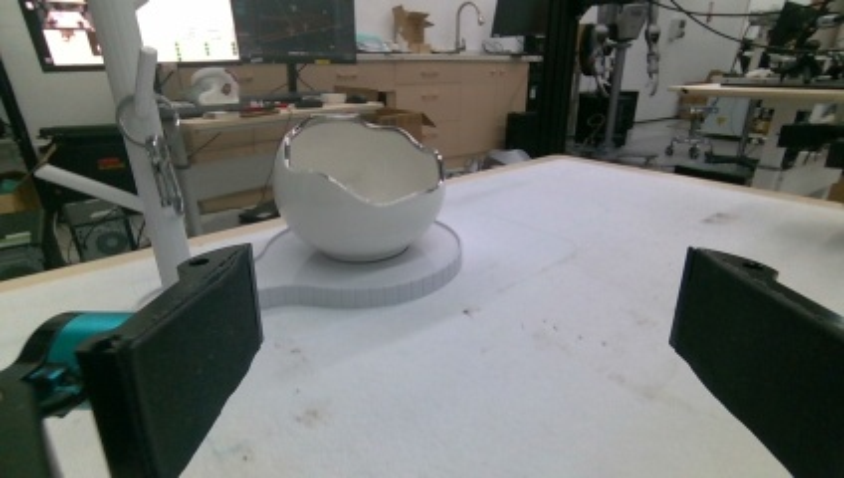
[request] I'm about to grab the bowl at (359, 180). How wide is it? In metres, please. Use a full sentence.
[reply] The span of the bowl at (359, 180) from edge to edge is 0.123 metres.
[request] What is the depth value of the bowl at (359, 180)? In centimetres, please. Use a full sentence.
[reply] The bowl at (359, 180) appears at a camera distance of 39.3 centimetres.
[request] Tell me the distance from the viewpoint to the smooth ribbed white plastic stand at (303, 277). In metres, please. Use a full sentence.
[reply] The smooth ribbed white plastic stand at (303, 277) sits 0.314 metres from the camera.
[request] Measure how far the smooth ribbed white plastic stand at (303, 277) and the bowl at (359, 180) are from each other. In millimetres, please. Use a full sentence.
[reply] The distance separating the smooth ribbed white plastic stand at (303, 277) and the bowl at (359, 180) is roughly 118 millimetres.
